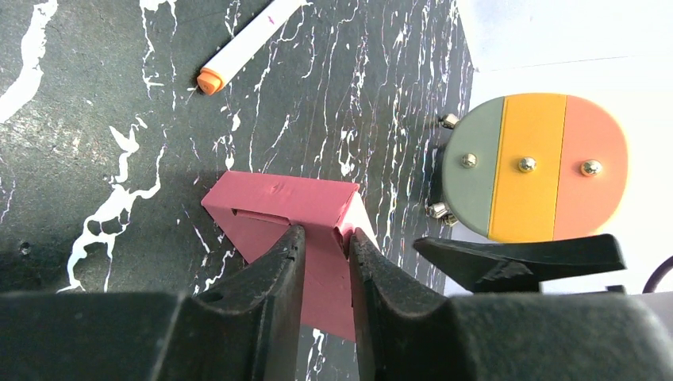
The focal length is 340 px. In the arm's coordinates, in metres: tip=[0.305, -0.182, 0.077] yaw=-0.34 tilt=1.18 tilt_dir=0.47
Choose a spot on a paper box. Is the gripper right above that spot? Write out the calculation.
Paper box: at (255, 202)
Spot straight below the gripper: (319, 233)
Error right in the image ≈ -0.005 m
Error up in the image ≈ 0.012 m
Image right, in the arm's axes = (cos(yaw), sin(yaw)) = (cos(-0.34), sin(-0.34)) = (0.943, -0.333)
Image up, in the arm's axes = (-sin(yaw), cos(yaw)) = (0.333, 0.943)
Move = error right × image right + error up × image up = -0.005 × (0.943, -0.333) + 0.012 × (0.333, 0.943) = (-0.001, 0.013) m
Target = tip + move = (0.305, -0.182) + (-0.001, 0.013) = (0.304, -0.169) m
Length of the move = √((-0.001)² + 0.013²) = 0.013 m
Lined up (within 0.02 m)? 0.013 < 0.02, so yes
